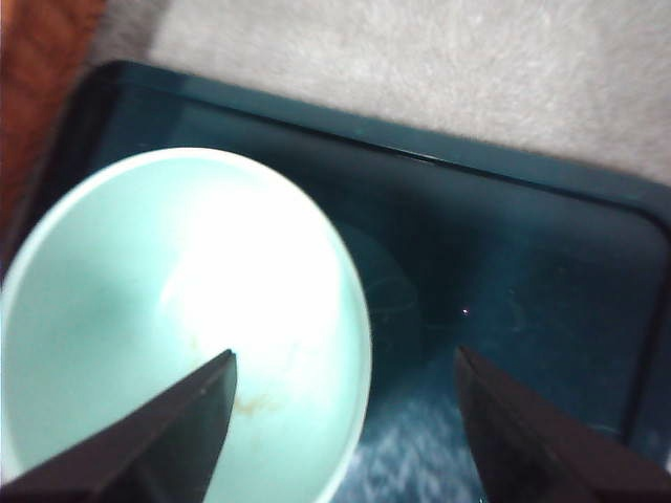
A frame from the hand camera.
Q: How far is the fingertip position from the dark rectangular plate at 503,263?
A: 77 millimeters
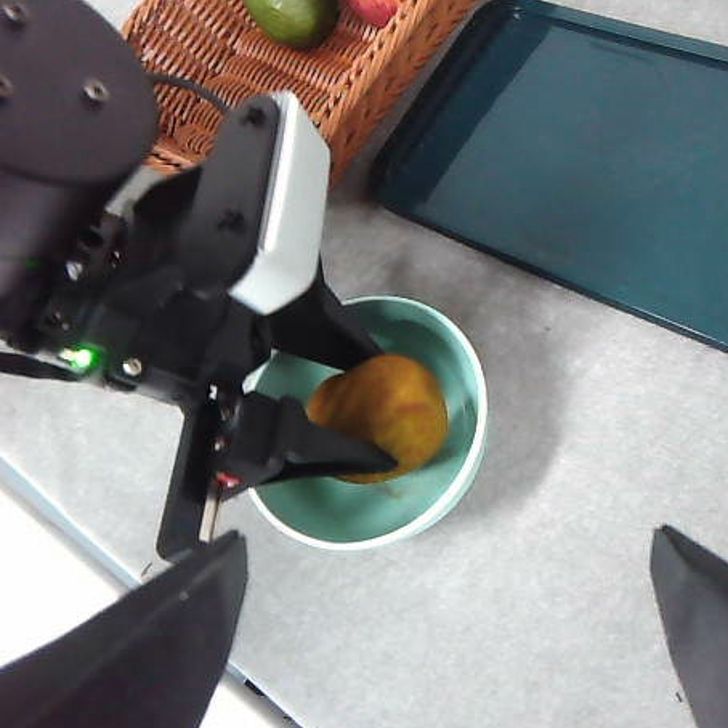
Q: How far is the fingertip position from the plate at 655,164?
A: 325 millimeters
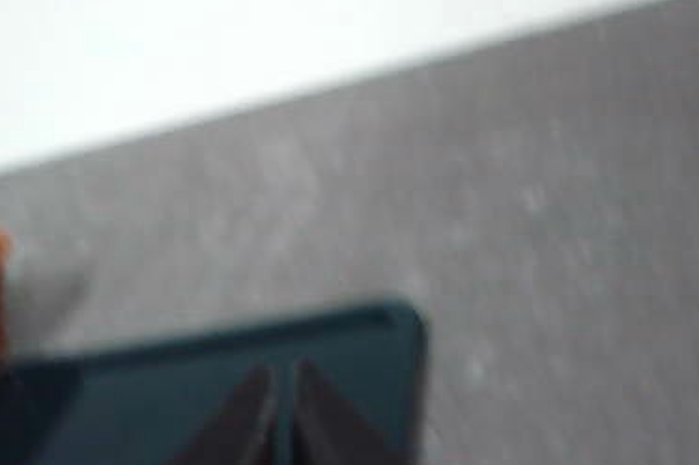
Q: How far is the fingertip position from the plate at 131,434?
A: 307 millimeters
